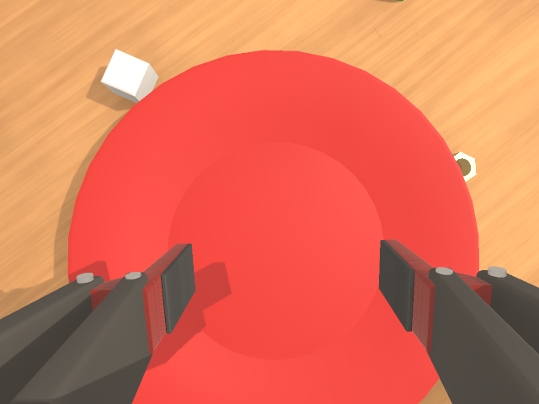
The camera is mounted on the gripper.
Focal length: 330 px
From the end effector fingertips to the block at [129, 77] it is 0.159 m.
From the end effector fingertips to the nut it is 0.175 m.
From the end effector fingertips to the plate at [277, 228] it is 0.091 m.
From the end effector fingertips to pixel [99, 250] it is 0.134 m.
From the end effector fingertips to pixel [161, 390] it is 0.138 m.
